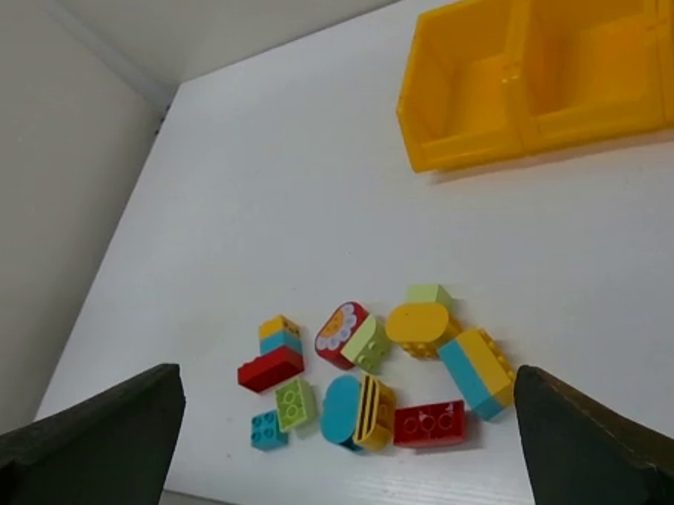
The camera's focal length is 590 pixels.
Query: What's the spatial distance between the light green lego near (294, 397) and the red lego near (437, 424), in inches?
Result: They're about 6.1 in apart.
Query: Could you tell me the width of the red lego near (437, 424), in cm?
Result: I'd estimate 3.5 cm.
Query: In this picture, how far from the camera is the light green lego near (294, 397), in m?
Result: Approximately 0.566 m.
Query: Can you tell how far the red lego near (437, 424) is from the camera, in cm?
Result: 47.7 cm from the camera.
